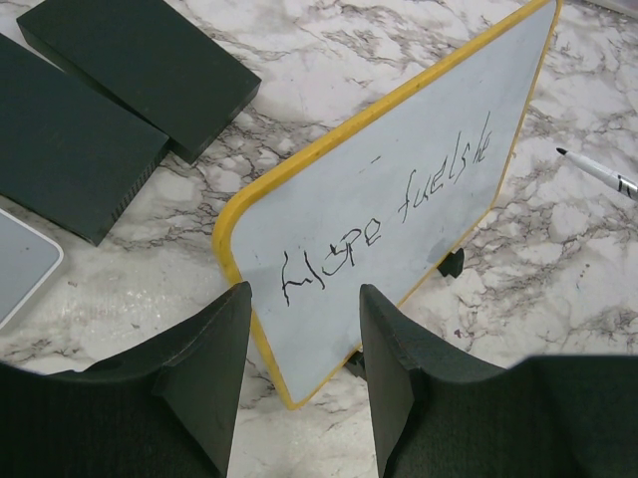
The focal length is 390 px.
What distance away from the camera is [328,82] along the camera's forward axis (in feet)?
1.33

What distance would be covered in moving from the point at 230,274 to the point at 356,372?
209 mm

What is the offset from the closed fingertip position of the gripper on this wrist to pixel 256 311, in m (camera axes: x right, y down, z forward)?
(-0.025, 0.014, 0.040)

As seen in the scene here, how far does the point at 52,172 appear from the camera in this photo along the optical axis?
0.893 ft

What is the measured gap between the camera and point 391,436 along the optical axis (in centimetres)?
8.2

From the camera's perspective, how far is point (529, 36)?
259mm

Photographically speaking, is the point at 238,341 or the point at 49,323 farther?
the point at 49,323

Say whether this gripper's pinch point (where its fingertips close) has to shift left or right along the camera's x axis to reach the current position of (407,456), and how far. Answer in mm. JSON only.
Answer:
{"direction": "right", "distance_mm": 22}

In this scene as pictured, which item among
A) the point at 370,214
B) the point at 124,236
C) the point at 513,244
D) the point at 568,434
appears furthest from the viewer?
the point at 513,244

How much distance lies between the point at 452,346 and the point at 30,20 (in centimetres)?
37.1

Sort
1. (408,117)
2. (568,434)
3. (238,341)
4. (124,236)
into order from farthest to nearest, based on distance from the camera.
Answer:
(124,236), (408,117), (238,341), (568,434)

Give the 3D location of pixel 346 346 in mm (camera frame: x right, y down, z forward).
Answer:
(19, 79, 301)

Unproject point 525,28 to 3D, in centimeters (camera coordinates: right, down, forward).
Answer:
(13.1, -13.8, 24.8)

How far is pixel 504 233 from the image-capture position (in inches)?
17.51

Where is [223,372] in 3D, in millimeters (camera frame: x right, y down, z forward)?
(-27, 36, 108)

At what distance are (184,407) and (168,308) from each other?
237mm

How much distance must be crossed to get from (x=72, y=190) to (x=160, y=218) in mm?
63

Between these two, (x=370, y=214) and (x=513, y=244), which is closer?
(x=370, y=214)

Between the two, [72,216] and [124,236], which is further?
[124,236]

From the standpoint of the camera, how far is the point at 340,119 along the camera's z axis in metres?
0.40

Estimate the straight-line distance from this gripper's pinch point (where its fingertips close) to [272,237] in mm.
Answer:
33

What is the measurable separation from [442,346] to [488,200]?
1.117 feet

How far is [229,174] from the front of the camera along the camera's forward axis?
1.121ft

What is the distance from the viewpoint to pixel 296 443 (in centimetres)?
30.9

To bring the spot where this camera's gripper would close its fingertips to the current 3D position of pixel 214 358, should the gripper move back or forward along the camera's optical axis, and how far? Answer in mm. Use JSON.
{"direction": "back", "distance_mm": 50}

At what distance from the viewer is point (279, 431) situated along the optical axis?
307 millimetres

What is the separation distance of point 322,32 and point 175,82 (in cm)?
18.3
